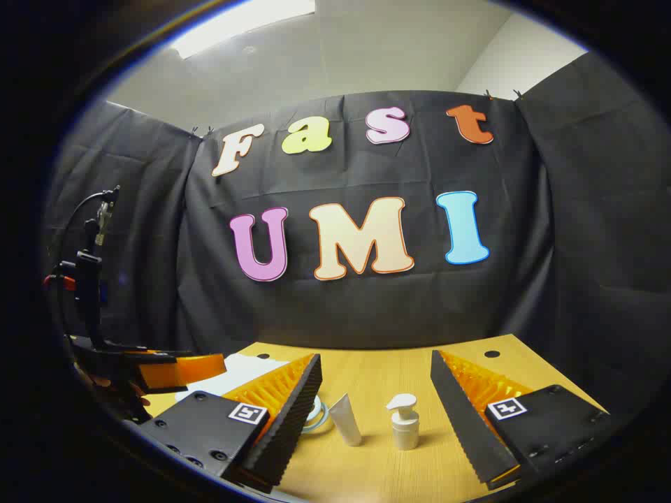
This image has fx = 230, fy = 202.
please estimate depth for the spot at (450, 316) 0.726 metres
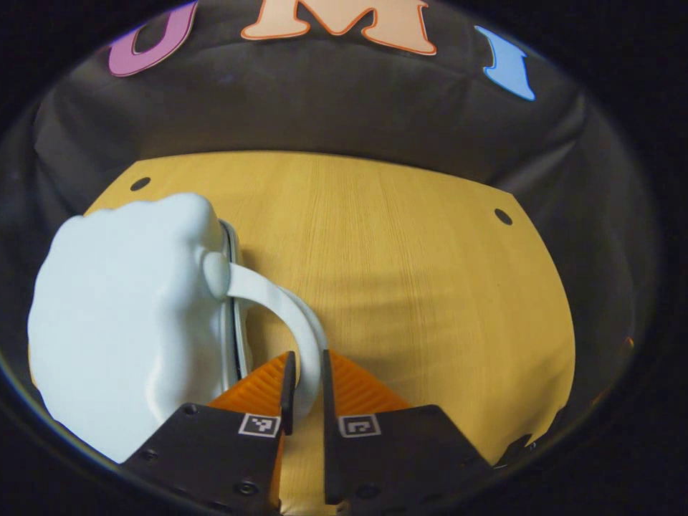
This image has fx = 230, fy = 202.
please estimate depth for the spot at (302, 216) 0.331 metres
